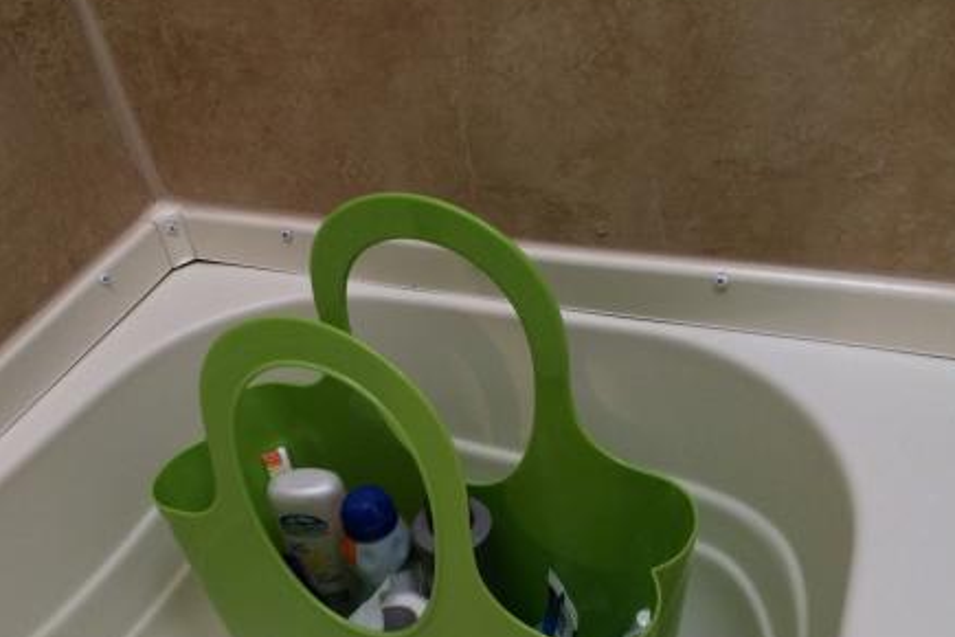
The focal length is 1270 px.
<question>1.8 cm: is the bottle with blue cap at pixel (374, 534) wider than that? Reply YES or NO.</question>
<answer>YES.</answer>
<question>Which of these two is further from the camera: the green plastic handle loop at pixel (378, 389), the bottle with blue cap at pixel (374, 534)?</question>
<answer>bottle with blue cap</answer>
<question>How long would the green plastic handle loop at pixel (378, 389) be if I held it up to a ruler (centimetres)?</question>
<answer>19.2</answer>
